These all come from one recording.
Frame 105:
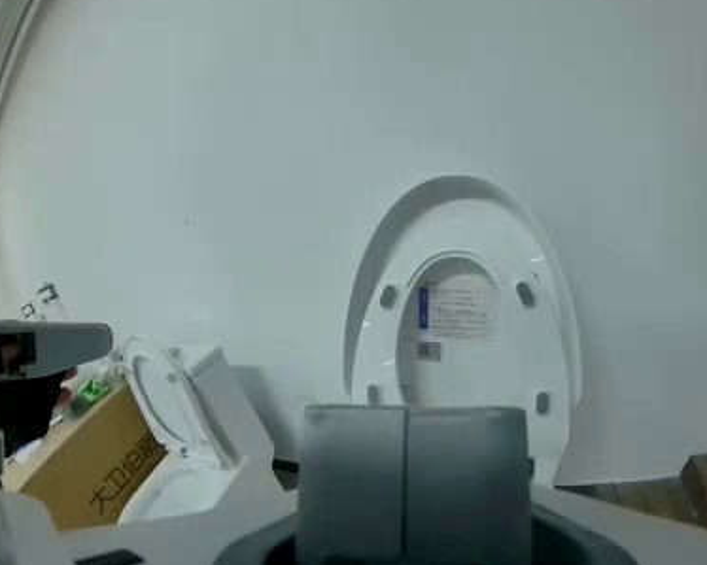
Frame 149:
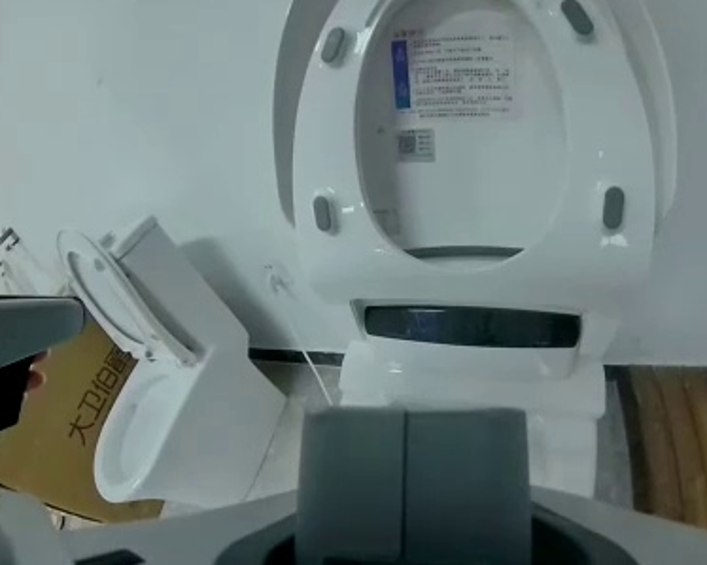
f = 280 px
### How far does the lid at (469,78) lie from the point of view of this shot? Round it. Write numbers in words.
twenty-seven centimetres

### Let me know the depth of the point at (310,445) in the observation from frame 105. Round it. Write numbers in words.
seven centimetres

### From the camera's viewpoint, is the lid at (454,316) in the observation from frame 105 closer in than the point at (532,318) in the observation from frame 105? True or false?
false

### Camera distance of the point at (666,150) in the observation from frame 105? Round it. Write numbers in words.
thirty-one centimetres

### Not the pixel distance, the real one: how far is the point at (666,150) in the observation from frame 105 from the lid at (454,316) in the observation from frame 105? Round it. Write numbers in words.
fifty-two centimetres

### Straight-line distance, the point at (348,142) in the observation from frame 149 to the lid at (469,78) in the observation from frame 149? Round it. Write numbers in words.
fifteen centimetres

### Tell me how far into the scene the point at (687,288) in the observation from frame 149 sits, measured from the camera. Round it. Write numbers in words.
thirty-four centimetres

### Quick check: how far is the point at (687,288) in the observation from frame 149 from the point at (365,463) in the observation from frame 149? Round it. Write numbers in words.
seventy-three centimetres

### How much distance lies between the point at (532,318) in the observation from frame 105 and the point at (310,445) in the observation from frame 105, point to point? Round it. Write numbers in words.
forty-two centimetres

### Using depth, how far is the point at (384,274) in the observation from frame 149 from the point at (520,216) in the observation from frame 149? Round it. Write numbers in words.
eighteen centimetres

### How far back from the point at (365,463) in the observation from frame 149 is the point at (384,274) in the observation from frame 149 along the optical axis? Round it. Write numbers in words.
twenty-seven centimetres

